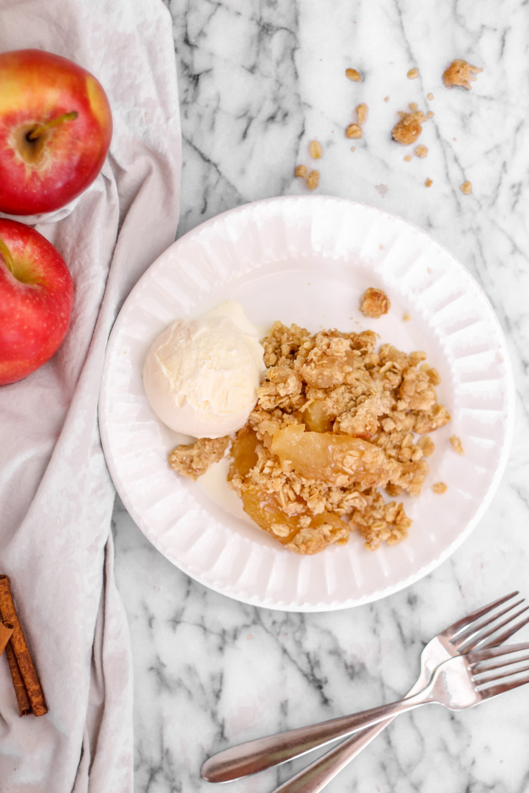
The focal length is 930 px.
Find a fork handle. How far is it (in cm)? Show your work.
Location: (302, 739)
Endpoints: (202, 774), (430, 694)
Size in the image = √((430 − 202)² + (774 − 694)²) = 242 px
Real size ≈ 11.9 cm
Distance from the camera = focal length × real size ÷ size in the image = 930 × 11.9 ÷ 242 = 45.7 cm
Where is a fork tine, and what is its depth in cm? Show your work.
Location: (477, 614)
Endpoints: (445, 633), (518, 591)
Size in the image = √((518 − 445)² + (633 − 591)²) = 84 px
Real size ≈ 4.3 cm
Distance from the camera = focal length × real size ÷ size in the image = 930 × 4.3 ÷ 84 = 47.6 cm
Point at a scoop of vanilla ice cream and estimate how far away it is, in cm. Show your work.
Location: (205, 372)
Endpoints: (176, 431), (238, 304)
Size in the image = √((238 − 176)² + (431 − 304)²) = 141 px
Real size ≈ 6.7 cm
Distance from the camera = focal length × real size ÷ size in the image = 930 × 6.7 ÷ 141 = 44.2 cm
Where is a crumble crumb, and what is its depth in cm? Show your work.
Location: (198, 456)
Endpoints: (171, 467), (229, 441)
Size in the image = √((229 − 171)² + (467 − 441)²) = 64 px
Real size ≈ 3.1 cm
Distance from the camera = focal length × real size ÷ size in the image = 930 × 3.1 ÷ 64 = 45.0 cm
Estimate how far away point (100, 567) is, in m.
0.45
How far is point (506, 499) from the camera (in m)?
0.48
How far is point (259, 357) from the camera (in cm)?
46.0
